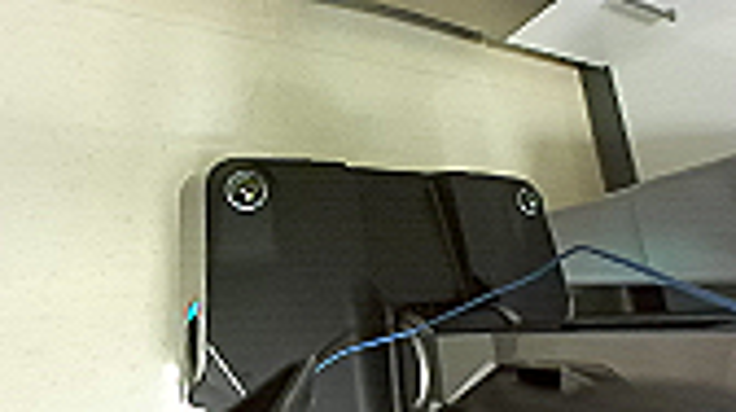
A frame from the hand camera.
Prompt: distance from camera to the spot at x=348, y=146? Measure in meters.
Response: 0.98 m

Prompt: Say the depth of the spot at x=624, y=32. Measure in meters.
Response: 1.22 m

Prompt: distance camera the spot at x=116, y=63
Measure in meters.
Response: 0.79 m

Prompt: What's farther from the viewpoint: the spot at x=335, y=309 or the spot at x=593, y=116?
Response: The spot at x=593, y=116

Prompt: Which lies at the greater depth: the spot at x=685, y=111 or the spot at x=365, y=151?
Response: The spot at x=685, y=111

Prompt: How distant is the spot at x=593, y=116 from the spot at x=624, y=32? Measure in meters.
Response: 0.29 m

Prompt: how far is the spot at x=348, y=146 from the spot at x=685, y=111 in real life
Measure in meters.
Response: 1.03 m

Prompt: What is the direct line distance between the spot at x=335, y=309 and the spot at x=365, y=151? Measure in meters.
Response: 0.54 m

